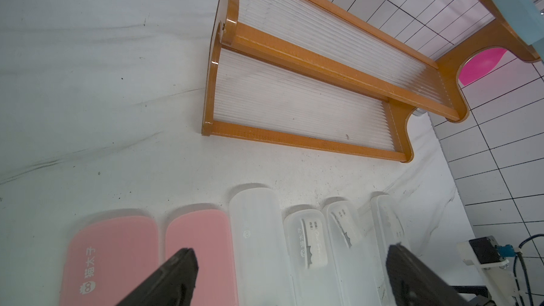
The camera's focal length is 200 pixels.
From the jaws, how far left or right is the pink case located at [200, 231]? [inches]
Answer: Should be 4.1 in left.
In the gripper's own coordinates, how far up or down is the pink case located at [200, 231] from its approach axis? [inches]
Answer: It's 4.8 in down.
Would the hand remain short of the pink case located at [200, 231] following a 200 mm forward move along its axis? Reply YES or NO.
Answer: NO
